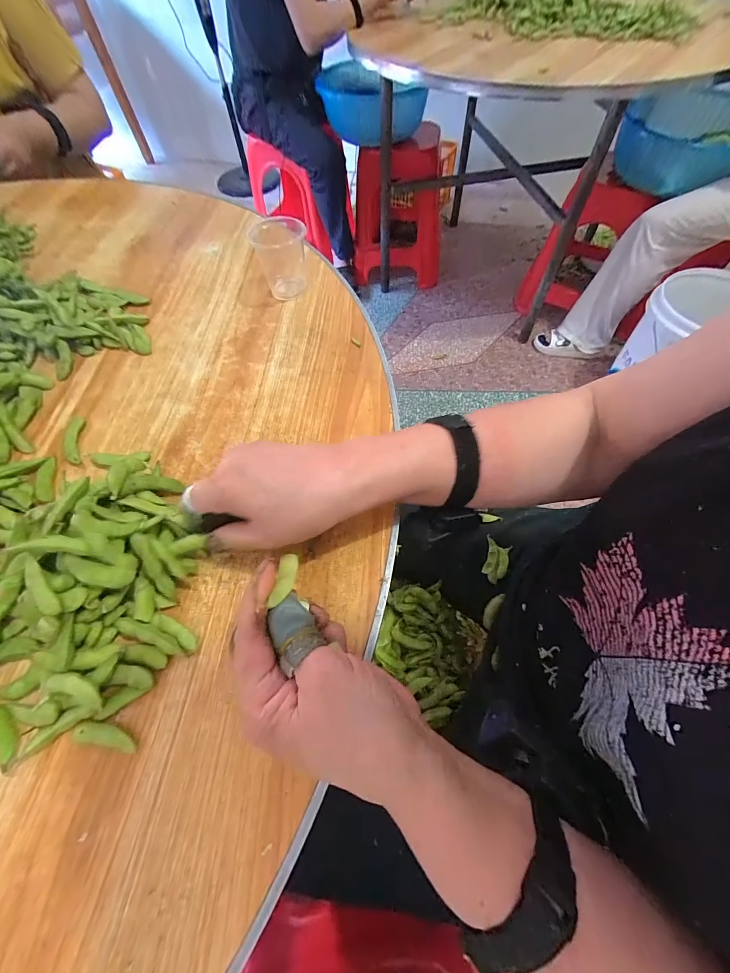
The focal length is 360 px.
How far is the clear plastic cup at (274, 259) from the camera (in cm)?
43.0
